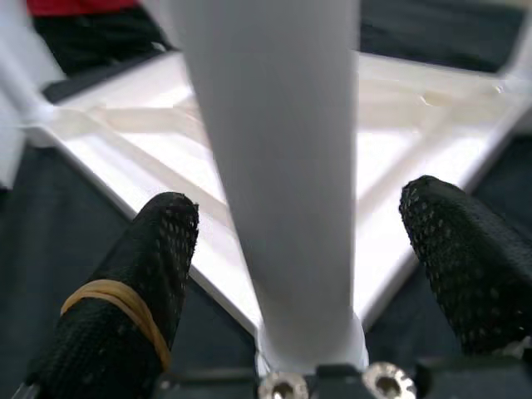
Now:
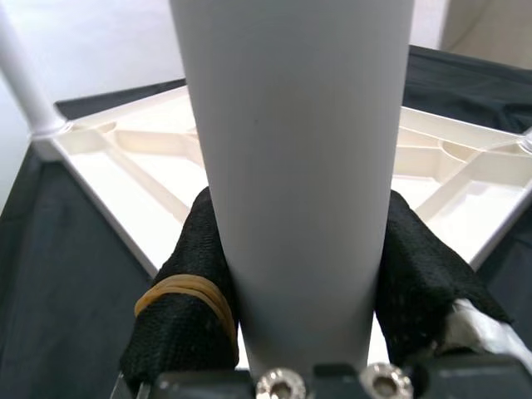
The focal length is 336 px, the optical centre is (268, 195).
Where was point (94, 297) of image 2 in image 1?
hidden
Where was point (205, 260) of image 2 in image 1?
on the gripper
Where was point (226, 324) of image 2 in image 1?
on the gripper
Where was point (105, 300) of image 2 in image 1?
hidden
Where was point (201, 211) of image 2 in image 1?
on the gripper
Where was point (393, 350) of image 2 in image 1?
on the gripper
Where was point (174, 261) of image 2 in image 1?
on the gripper
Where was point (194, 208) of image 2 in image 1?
on the gripper
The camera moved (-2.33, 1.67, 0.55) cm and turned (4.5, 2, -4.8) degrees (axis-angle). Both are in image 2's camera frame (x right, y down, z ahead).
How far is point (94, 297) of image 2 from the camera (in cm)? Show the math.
Match in image 1: hidden, so can't triangulate
Depth by eye ≈ 23.2 cm
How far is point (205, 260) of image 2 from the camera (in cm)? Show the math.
Match in image 1: it moves with the camera, so can't triangulate
Depth by eye ≈ 6.4 cm
